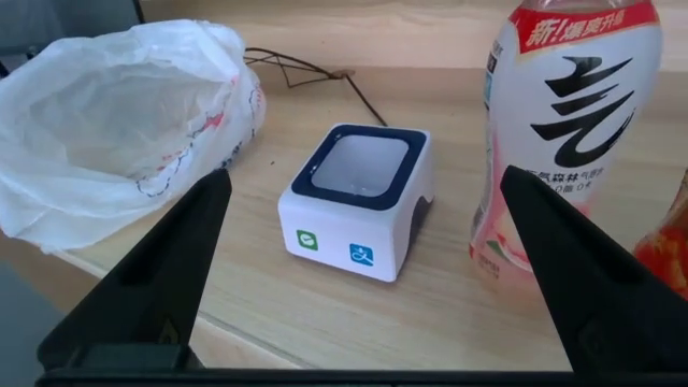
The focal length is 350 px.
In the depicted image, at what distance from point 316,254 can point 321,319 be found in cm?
4.9

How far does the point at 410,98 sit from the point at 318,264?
1.087 feet

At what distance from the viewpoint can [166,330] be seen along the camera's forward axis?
75 mm

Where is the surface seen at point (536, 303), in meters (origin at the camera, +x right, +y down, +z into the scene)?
(0.126, 0.071, 0.226)

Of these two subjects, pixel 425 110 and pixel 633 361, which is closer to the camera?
pixel 633 361

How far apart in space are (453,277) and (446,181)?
0.373 feet

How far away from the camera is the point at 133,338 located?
6.4 centimetres

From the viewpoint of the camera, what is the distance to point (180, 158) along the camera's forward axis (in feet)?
1.24

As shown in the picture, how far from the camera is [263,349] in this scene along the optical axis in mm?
234

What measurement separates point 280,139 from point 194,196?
38.1 centimetres

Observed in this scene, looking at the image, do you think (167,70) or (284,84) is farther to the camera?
(284,84)

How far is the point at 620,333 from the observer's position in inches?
2.75

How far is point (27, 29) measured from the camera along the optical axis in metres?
0.71

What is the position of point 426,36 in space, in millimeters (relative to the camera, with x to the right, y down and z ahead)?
(130, -245, 543)

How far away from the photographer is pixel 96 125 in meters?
0.49

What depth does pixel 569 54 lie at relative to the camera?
131 mm

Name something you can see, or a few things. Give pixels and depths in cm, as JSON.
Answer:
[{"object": "white plastic shopping bag", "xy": [124, 118], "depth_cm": 52.1}, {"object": "pink bottle", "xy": [564, 129], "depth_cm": 14.5}, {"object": "white scanner box", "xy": [360, 201], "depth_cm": 24.2}, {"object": "brown bottle", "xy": [664, 238], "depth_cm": 19.3}]

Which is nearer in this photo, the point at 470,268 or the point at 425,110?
the point at 470,268
